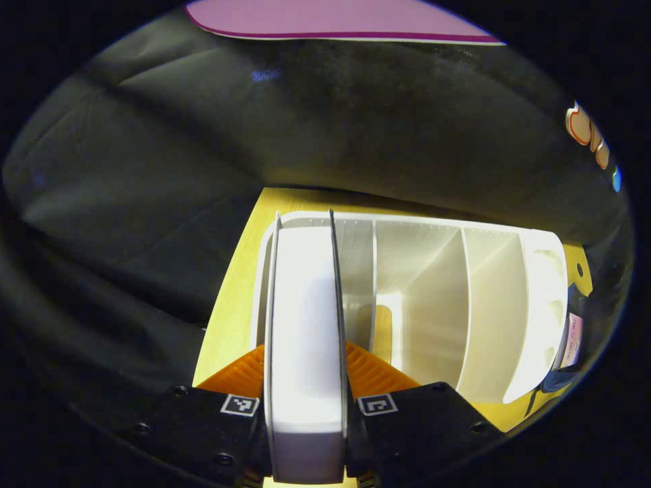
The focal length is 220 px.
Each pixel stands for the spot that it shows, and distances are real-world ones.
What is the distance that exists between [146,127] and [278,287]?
0.844ft

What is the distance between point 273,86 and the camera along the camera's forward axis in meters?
0.152

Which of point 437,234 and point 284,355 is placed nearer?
point 284,355

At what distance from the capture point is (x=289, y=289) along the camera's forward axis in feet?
0.385

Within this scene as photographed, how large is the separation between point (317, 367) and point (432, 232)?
0.161 m

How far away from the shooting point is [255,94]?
0.160m

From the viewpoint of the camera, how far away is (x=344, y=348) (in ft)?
0.319

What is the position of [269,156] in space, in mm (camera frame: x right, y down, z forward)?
(-73, -134, 263)

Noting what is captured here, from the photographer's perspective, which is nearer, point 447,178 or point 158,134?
point 158,134

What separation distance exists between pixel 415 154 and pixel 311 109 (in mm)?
134

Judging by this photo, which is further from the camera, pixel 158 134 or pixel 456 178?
pixel 456 178

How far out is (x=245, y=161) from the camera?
0.270 m

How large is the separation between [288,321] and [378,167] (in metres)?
0.241

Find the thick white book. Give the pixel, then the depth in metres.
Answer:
(304, 338), 0.100 metres

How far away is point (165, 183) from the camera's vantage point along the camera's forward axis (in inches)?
9.23

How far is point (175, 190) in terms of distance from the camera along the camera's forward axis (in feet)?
0.845

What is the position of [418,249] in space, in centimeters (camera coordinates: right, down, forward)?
(9.7, 0.7, 21.1)

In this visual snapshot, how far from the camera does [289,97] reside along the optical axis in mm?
167

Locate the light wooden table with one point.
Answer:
[230, 319]
